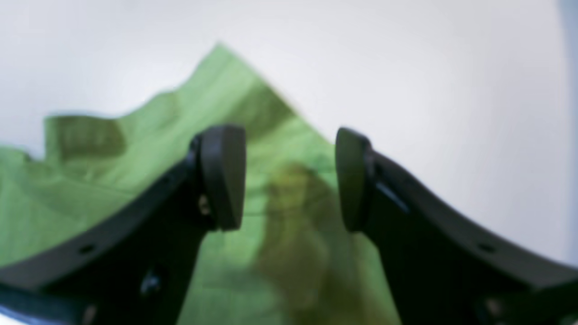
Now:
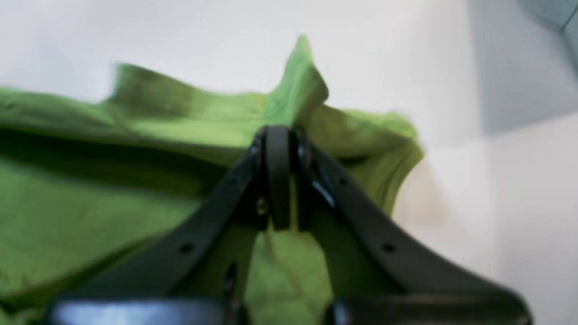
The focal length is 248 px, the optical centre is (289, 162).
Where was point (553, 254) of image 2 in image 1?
out of view
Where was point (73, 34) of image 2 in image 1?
out of view
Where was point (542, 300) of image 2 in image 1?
out of view
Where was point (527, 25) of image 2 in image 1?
out of view
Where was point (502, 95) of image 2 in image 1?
out of view
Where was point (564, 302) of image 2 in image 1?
out of view
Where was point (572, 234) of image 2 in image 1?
out of view
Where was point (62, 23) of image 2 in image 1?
out of view
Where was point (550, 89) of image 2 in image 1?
out of view
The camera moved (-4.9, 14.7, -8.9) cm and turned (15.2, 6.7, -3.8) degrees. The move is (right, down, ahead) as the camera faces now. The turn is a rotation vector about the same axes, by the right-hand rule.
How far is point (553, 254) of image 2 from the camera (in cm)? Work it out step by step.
Same point in image 1: out of view, so can't triangulate
Estimated depth ≈ 15.7 cm
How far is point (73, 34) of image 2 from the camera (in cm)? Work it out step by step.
Same point in image 1: out of view, so can't triangulate
Estimated depth ≈ 22.4 cm
